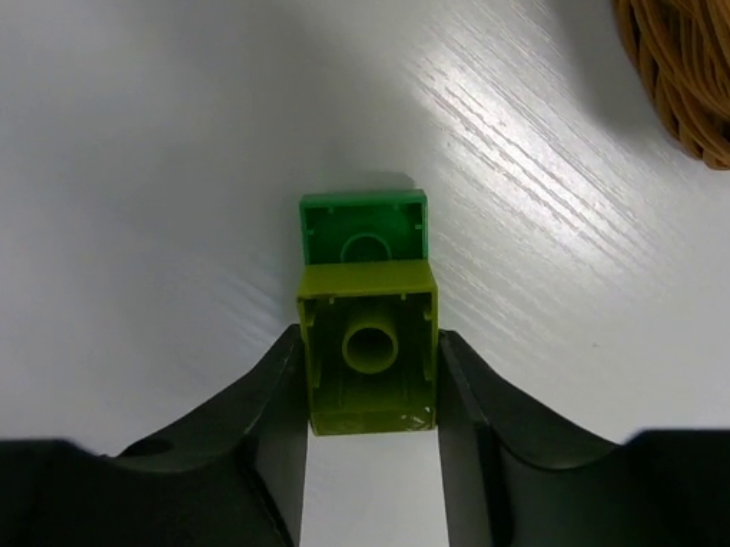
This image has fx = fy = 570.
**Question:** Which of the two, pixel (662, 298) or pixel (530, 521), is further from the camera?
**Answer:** pixel (662, 298)

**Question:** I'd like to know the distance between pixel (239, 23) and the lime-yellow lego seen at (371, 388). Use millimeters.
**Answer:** 95 mm

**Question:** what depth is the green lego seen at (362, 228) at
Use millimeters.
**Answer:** 144 mm

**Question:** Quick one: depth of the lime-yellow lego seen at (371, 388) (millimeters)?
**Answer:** 144 mm

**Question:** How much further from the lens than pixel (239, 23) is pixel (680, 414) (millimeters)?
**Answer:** 39 mm

